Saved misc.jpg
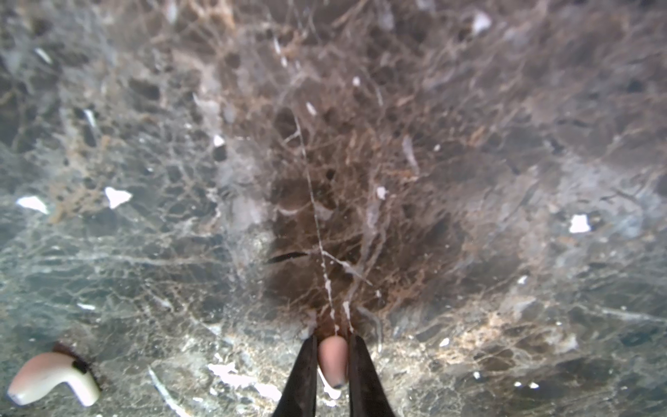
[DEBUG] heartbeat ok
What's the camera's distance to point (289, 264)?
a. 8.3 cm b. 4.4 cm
a. 8.3 cm
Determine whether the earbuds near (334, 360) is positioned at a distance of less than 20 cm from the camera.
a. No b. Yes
b. Yes
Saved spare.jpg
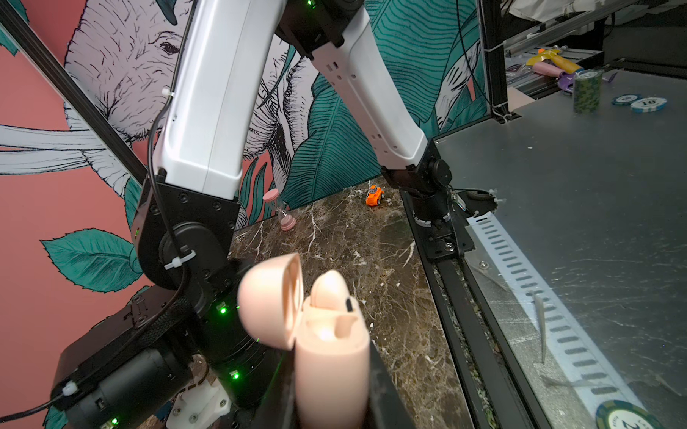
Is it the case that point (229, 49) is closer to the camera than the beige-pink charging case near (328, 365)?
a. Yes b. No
b. No
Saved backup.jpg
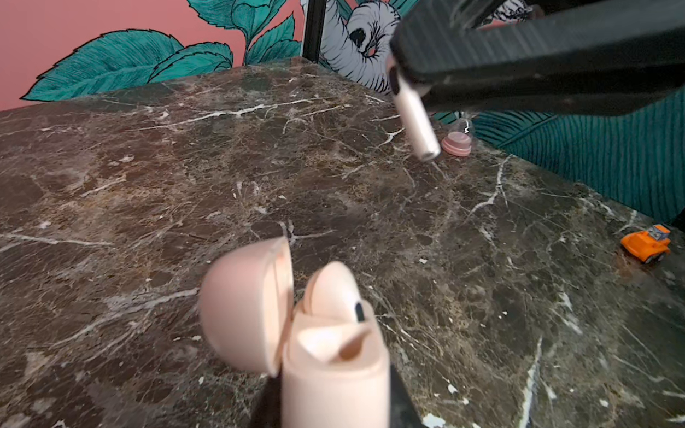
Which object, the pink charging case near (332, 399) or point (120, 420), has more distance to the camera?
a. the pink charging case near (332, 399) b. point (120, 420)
b. point (120, 420)
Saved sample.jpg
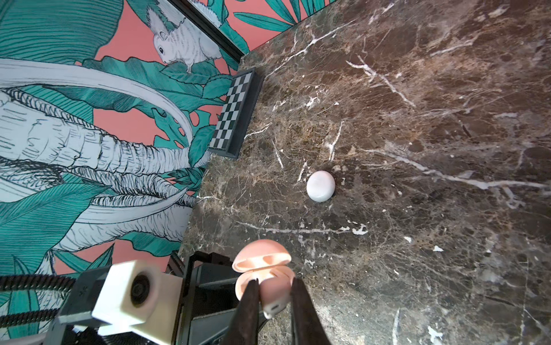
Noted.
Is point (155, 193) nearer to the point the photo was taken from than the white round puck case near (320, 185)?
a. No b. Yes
a. No
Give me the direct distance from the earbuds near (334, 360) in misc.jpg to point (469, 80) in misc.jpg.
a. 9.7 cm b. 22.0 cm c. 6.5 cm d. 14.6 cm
a. 9.7 cm
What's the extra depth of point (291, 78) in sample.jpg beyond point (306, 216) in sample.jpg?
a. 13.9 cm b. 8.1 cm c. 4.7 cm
a. 13.9 cm
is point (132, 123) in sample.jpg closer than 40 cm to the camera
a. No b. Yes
a. No
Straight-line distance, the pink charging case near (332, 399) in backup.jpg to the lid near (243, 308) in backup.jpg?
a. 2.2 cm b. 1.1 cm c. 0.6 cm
a. 2.2 cm
